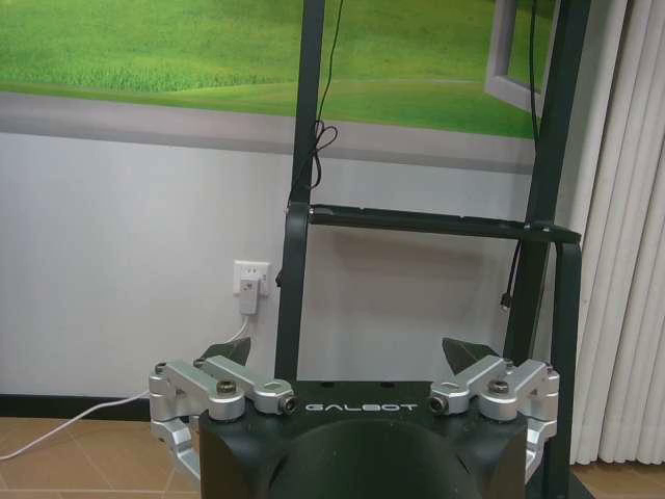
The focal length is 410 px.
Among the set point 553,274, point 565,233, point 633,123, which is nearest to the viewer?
point 565,233

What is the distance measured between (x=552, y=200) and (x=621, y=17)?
389 millimetres

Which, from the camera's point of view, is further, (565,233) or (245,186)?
(245,186)

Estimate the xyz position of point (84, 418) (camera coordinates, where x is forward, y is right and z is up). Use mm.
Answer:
(1016, -614, -416)

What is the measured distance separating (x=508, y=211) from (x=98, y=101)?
99.3 centimetres

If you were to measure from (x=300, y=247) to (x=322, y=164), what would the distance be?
301 mm

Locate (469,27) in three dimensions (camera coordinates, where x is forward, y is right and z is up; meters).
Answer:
(0.917, 0.321, 0.514)

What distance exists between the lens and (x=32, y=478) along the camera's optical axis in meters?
0.82

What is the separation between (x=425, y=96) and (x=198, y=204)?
0.58 m

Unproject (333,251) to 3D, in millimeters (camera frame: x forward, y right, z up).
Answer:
(995, 12, 6)

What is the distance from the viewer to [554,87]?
828 millimetres

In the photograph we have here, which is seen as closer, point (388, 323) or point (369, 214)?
point (369, 214)

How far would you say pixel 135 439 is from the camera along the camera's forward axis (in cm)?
96.5

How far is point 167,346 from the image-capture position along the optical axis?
39.76 inches

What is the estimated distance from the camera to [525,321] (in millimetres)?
905

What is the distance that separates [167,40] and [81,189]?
0.39 m

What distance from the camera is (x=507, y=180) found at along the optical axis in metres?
0.99

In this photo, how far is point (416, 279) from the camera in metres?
1.02

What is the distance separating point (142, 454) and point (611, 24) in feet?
4.48

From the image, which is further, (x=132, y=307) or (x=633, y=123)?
(x=132, y=307)

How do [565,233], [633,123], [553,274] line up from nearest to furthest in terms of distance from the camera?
[565,233]
[633,123]
[553,274]

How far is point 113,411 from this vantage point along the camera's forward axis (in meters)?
1.02

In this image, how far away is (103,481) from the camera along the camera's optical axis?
0.83m
